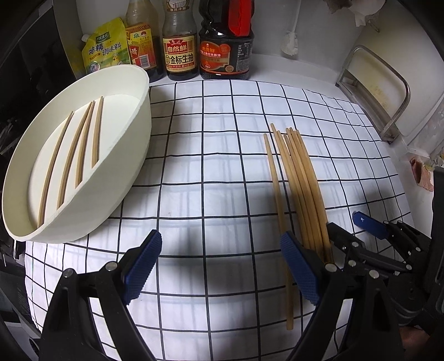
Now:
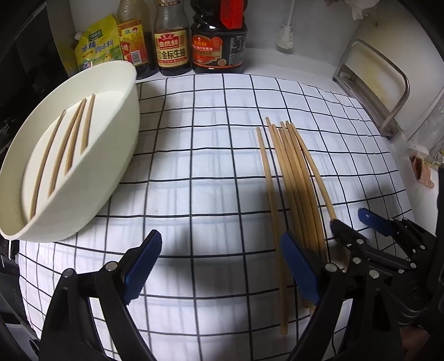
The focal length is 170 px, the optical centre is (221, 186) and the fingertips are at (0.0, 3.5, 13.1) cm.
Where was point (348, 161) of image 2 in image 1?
[350, 166]
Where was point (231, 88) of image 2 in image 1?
[239, 94]
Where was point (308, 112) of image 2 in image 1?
[312, 118]
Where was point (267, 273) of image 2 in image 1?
[275, 271]
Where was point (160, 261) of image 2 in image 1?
[173, 261]
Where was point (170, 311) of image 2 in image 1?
[183, 309]
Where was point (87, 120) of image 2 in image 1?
[97, 123]
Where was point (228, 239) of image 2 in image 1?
[239, 240]
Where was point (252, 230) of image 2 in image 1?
[260, 232]
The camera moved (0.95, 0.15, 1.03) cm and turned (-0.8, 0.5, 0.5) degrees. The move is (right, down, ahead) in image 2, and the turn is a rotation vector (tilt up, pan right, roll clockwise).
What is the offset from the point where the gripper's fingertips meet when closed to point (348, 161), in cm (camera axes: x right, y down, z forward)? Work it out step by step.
In image 1: (350, 166)
Lens distortion: too large to triangulate
Estimated depth: about 20.1 cm
Right of the camera: about 19.1 cm
Down from the camera: about -3.7 cm
Offset = (right, down, depth) - fingertips = (19.1, -3.7, 20.1) - (0.0, 3.5, 13.1) = (19.1, -7.2, 7.0) cm
Between the fingers? no
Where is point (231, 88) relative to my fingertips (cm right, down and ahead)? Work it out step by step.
In image 1: (239, 94)
Lens distortion: too large to triangulate
Estimated depth: about 23.6 cm
Right of the camera: about 1.6 cm
Down from the camera: about -15.4 cm
Offset = (right, down, depth) - fingertips = (1.6, -15.4, 23.6) - (0.0, 3.5, 13.1) = (1.6, -18.9, 10.5) cm
Between the fingers? no
